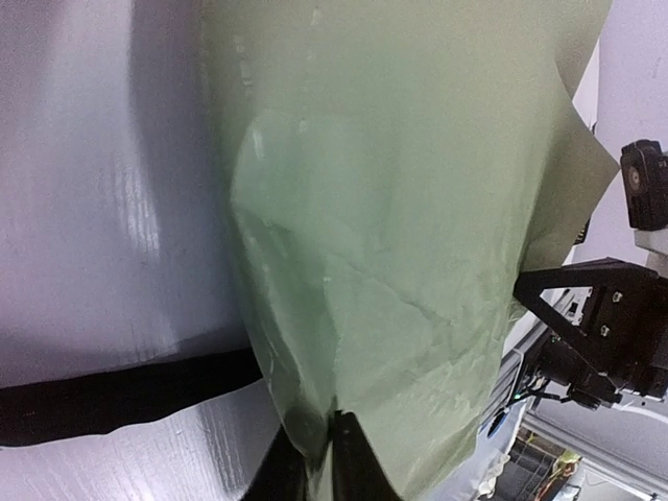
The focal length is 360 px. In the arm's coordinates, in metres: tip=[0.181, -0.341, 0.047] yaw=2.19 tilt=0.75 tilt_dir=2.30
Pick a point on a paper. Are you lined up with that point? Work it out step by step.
Paper: pixel (397, 209)
Going straight down, the gripper lands at: (249, 357)
Offset right in the picture ≈ 0.061 m
Offset up in the picture ≈ 0.046 m
Picture right, in the arm's axes = (cos(yaw), sin(yaw)) = (cos(2.19), sin(2.19)) = (-0.580, 0.814)
Picture up, in the arm's axes = (-sin(yaw), cos(yaw)) = (-0.814, -0.580)
Move = offset right × picture right + offset up × picture up = 0.061 × (-0.580, 0.814) + 0.046 × (-0.814, -0.580) = (-0.073, 0.023) m
New position = tip + move = (0.181, -0.341) + (-0.073, 0.023) = (0.108, -0.318) m
Length of the move = √((-0.073)² + 0.023²) = 0.077 m
Lined up (within 0.02 m)? 0.077 ≥ 0.02, so no
